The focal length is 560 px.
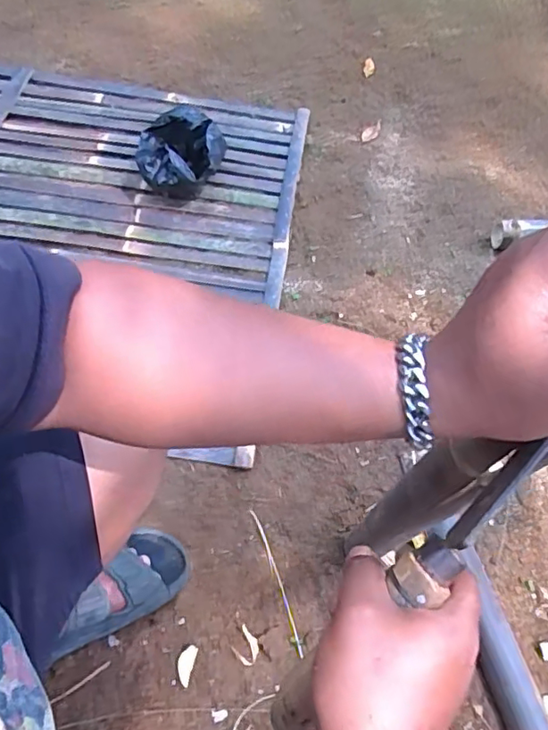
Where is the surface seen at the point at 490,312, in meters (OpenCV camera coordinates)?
(0.090, -0.022, 0.233)

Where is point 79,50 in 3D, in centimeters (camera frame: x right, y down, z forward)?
(-49.2, -79.8, 141.8)

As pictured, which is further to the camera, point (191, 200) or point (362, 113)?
point (362, 113)

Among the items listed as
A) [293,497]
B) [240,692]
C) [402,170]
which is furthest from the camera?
[402,170]

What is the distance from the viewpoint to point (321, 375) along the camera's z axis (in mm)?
273

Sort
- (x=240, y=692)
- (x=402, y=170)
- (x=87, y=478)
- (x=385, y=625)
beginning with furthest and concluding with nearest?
(x=402, y=170)
(x=240, y=692)
(x=87, y=478)
(x=385, y=625)

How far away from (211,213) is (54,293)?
925mm

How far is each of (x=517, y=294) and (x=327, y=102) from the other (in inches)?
50.56

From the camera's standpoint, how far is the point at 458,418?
0.256 metres

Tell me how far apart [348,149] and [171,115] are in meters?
0.415

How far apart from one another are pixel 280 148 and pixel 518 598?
997 mm

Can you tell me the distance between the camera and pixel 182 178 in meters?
1.097

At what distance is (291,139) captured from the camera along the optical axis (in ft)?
4.182

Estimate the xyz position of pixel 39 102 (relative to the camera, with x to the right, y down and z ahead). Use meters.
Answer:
(-0.535, -0.600, 1.276)

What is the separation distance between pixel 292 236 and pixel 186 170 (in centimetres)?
24.0

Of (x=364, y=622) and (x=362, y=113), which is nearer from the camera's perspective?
(x=364, y=622)

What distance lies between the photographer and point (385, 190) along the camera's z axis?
4.020ft

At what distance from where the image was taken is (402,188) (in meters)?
1.223

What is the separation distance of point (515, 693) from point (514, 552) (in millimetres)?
190

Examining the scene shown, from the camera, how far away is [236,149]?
1.241m

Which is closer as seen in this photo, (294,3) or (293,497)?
(293,497)

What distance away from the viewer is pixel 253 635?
2.449 ft

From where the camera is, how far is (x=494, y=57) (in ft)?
4.841
